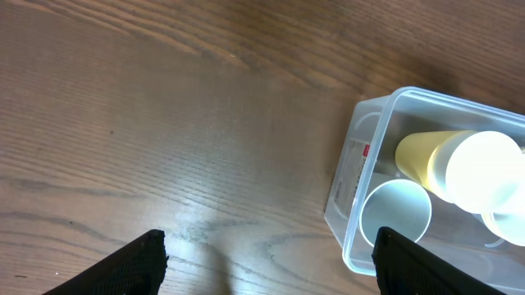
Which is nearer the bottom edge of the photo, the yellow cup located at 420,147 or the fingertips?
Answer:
the fingertips
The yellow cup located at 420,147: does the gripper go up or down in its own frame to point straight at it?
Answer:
down
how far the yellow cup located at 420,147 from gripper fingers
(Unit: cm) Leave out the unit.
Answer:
26.4
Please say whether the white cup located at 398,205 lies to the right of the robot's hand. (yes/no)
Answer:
yes
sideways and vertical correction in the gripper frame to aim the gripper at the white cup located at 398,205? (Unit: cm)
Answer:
right 15.0; down 11.7
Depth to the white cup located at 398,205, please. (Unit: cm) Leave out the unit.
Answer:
29.7
